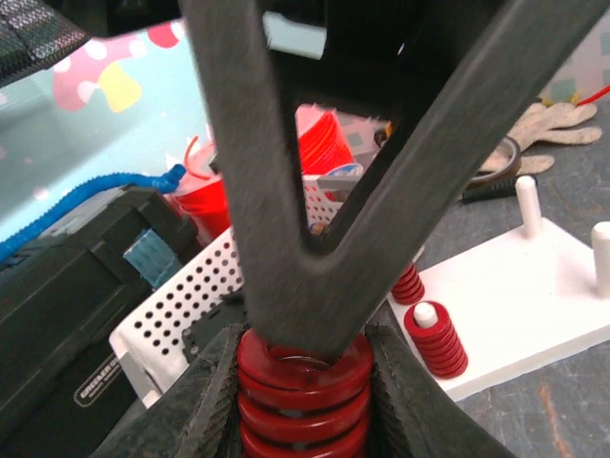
- When you look at this picture and think about how far things are from the camera, which would you say is nearer, the spot at pixel (34, 183) or the spot at pixel (182, 384)? Answer in a sentence.
- The spot at pixel (182, 384) is nearer.
- From the camera's point of view, which is nearer: the spot at pixel (354, 443) or the spot at pixel (67, 114)? Answer in a sentence.
- The spot at pixel (354, 443) is nearer the lens.
- Depth estimate for the spot at pixel (118, 158), please. Tell me briefly.
- Around 65 centimeters.
- Tell me whether the spot at pixel (15, 301) is closer to the camera than the spot at pixel (30, 207). Reply YES or NO.
- YES
- Using depth, how far is the spot at pixel (30, 207) from the spot at pixel (34, 183)? Tell me briefly.
- Roughly 4 centimeters in a straight line.
- Compute the norm of the vector from the spot at pixel (182, 384) to the spot at pixel (67, 114). Tell me briefly.
- Looks like 68 centimeters.
